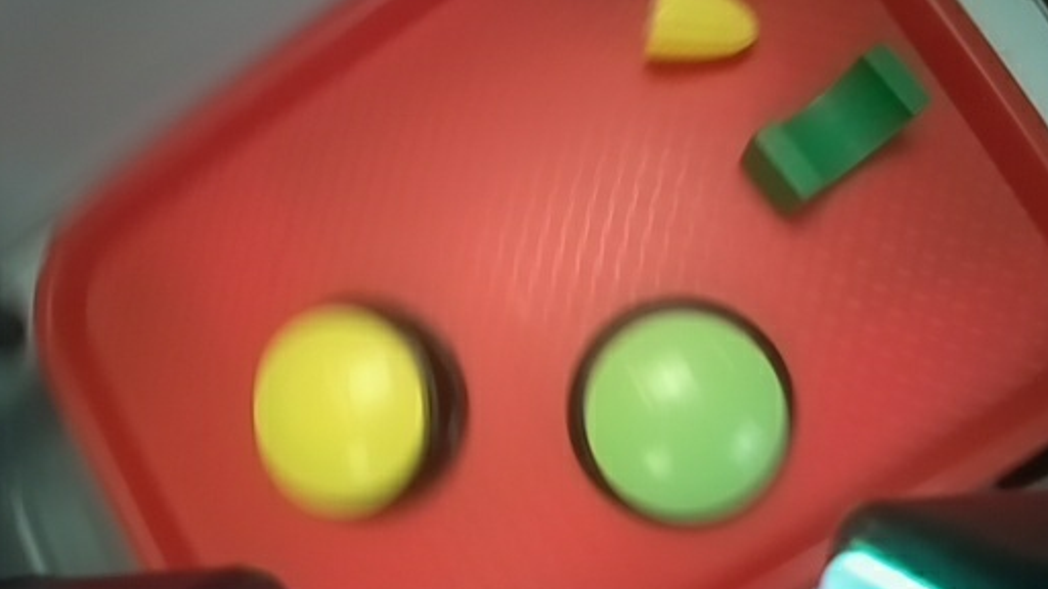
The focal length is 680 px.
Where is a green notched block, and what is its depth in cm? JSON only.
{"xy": [807, 152], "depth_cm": 25.7}
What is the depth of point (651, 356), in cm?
24.7
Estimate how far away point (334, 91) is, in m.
0.299
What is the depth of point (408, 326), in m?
0.288
